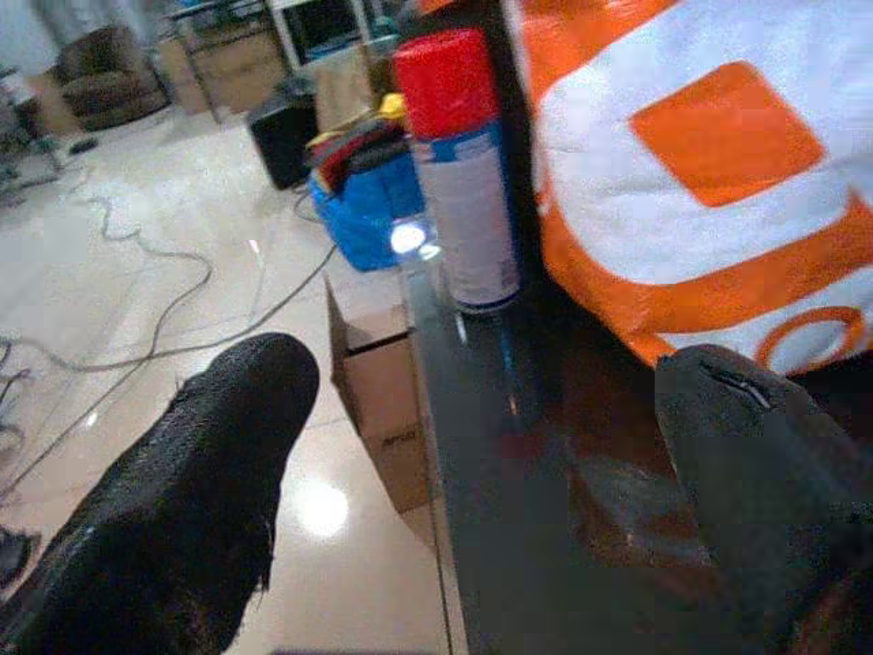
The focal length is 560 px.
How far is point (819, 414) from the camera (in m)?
0.070
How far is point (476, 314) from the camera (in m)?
0.453
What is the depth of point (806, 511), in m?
0.062
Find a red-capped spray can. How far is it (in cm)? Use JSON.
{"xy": [444, 75], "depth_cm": 33.5}
